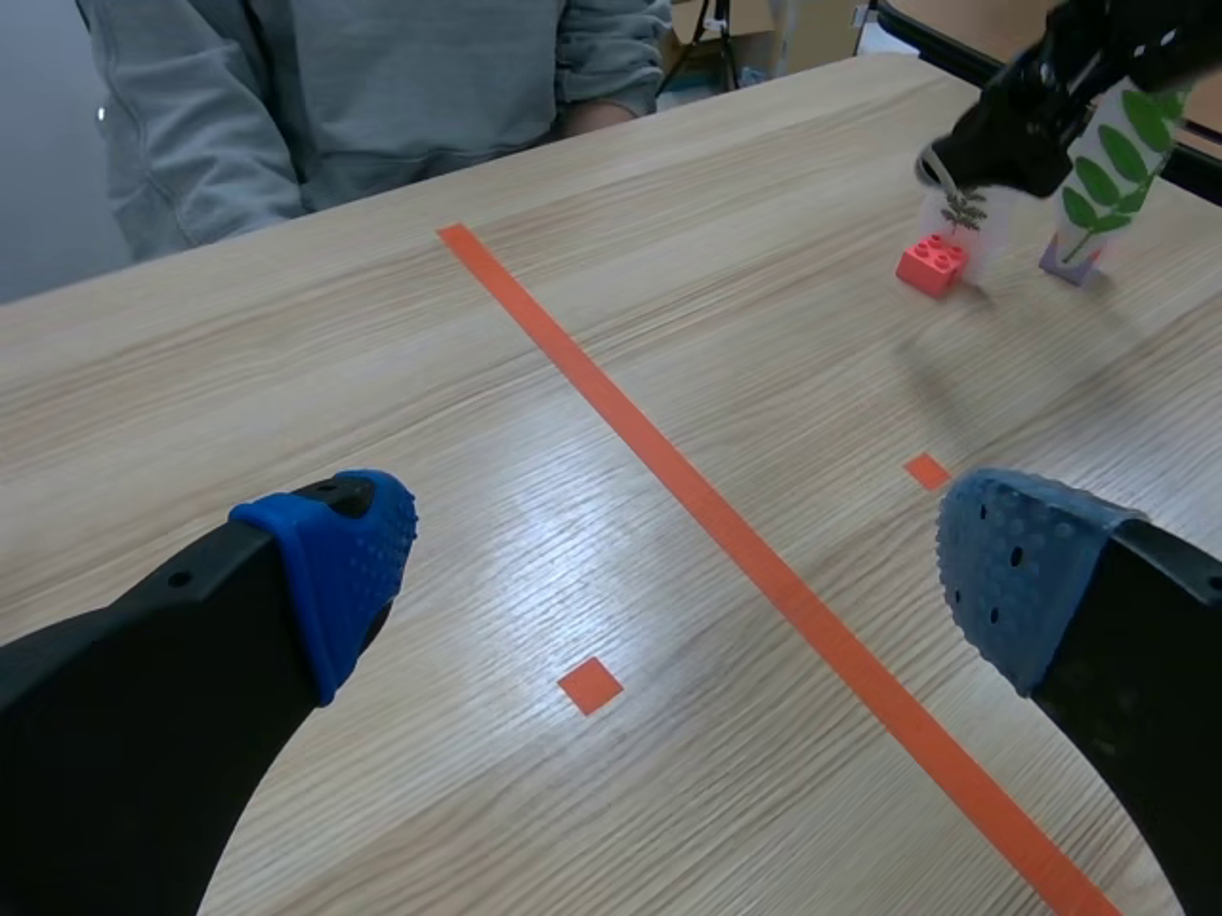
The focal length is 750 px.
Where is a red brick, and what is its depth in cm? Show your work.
Location: (930, 262)
Edges: (908, 249), (959, 280)
Span in the image = √((959 - 908)² + (280 - 249)²) = 60 px
Physical span ≈ 3.9 cm
Distance = focal length · physical span / span in the image = 750 · 3.9 / 60 = 48.8 cm
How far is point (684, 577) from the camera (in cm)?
35.8
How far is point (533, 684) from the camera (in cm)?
32.3
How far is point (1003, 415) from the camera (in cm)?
42.9
